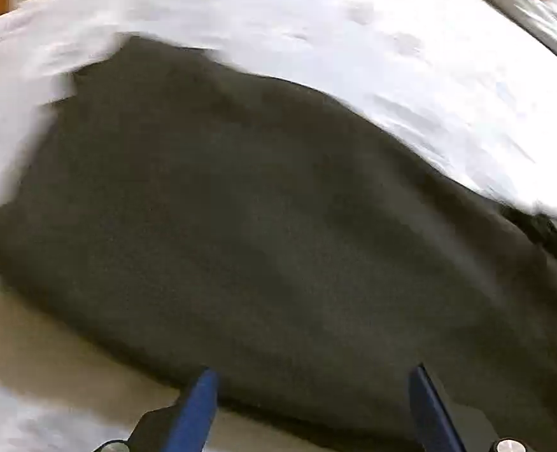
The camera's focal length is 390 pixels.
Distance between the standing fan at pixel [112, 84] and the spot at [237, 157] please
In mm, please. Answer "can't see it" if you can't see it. can't see it
Give a pixel on the dark pants, and its distance along the optical axis in mm. Answer "can't see it" if you can't see it. [286, 255], 168 millimetres
